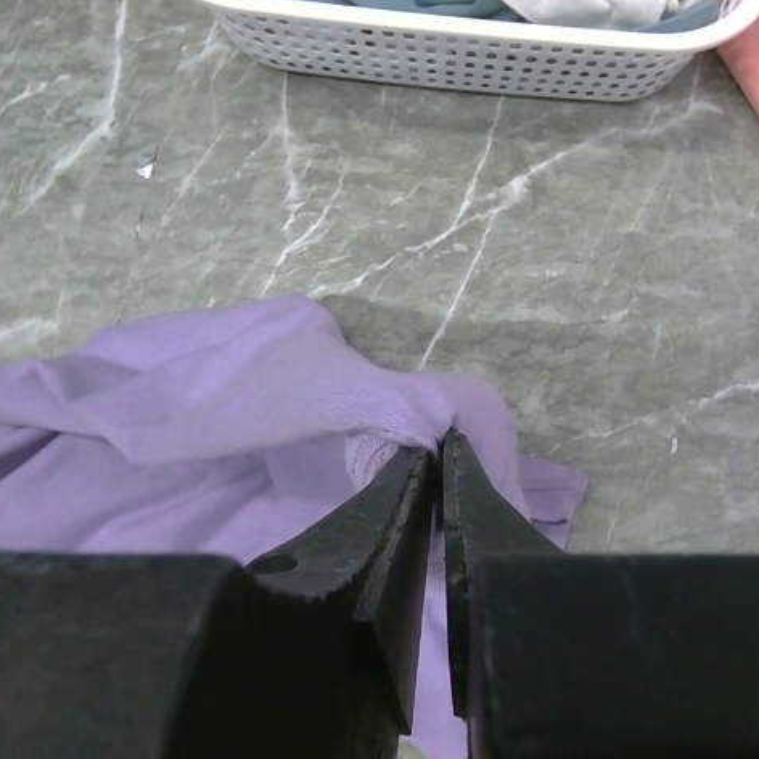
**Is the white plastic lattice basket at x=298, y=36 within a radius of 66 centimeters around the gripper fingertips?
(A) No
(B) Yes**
B

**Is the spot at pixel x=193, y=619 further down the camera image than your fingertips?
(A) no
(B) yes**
B

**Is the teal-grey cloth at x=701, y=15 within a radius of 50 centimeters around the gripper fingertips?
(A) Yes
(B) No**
A

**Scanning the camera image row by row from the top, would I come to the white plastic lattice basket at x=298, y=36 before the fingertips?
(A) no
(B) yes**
B

